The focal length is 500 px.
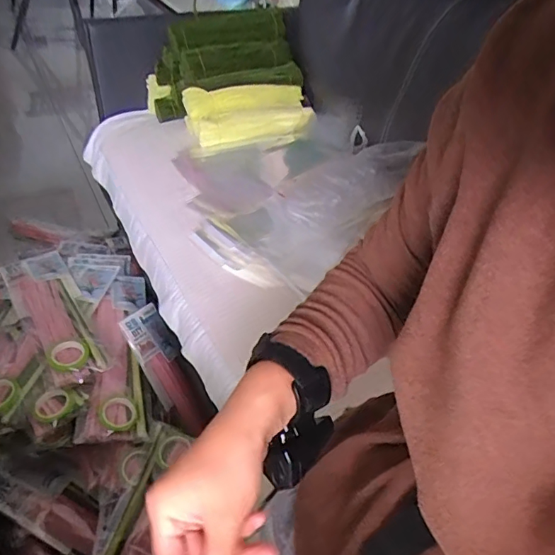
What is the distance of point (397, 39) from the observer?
1.175 meters

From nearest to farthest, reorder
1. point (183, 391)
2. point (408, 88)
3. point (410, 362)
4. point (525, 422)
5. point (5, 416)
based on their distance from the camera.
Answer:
point (525, 422) < point (410, 362) < point (5, 416) < point (183, 391) < point (408, 88)

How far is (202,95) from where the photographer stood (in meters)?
1.209

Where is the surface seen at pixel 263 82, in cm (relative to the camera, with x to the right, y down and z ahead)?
(-3.7, -52.3, 133.5)

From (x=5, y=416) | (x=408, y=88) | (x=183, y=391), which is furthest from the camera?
(x=408, y=88)

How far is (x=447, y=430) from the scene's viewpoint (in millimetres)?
270

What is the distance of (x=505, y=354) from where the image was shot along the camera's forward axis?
0.260 meters

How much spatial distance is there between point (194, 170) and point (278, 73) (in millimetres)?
451

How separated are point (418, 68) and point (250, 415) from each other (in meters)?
0.971

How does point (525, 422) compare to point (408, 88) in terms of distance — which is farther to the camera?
point (408, 88)

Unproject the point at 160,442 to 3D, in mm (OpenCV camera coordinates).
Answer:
(-181, 255, 767)

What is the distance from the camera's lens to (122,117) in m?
1.311

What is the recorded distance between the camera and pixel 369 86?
120.4cm

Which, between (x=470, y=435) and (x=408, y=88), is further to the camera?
(x=408, y=88)

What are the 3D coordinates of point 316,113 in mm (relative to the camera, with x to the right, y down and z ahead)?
(102, -424, 1287)

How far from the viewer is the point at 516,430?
0.840 feet

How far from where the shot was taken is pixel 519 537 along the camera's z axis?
0.252 metres

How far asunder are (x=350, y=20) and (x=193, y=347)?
0.932m

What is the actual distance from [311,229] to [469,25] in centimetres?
62.1

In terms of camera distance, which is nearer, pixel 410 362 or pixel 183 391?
pixel 410 362

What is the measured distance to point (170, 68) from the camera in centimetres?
129.0

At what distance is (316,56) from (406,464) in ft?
3.909

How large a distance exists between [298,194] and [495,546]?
0.703 m
